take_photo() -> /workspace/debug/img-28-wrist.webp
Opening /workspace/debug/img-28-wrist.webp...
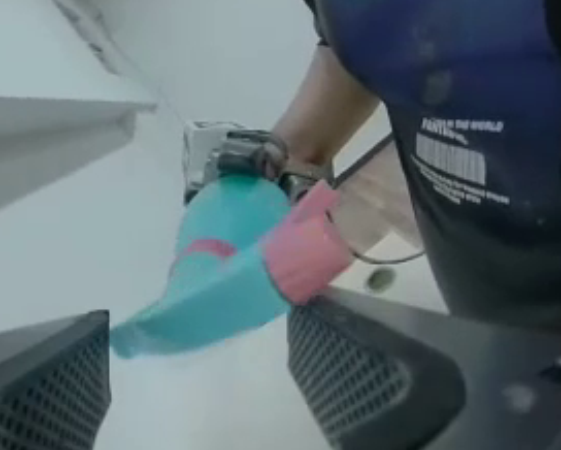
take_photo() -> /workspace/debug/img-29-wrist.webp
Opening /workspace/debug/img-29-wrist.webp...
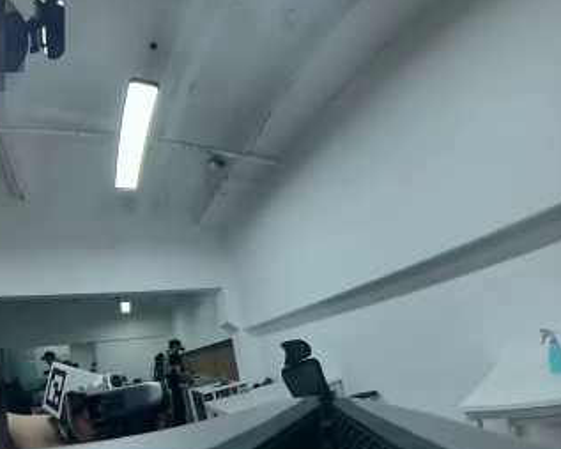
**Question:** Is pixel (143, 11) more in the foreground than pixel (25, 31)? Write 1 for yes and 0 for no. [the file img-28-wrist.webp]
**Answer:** 0

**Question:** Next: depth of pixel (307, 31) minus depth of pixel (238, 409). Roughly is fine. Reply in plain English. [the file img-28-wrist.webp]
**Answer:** It's 1.5 m deeper.

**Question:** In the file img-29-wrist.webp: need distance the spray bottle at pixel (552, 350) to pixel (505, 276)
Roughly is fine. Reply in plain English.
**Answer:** The distance is about 0.5 m.

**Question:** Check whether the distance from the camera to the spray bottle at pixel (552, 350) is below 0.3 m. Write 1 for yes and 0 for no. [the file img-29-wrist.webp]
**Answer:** 0

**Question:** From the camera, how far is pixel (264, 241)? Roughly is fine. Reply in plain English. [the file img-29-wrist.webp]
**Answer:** That's 2.9 m.

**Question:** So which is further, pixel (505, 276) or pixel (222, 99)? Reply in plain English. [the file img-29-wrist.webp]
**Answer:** Pixel (222, 99), it's more distant.

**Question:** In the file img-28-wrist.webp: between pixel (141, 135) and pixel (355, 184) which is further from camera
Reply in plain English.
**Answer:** Looks like pixel (355, 184).

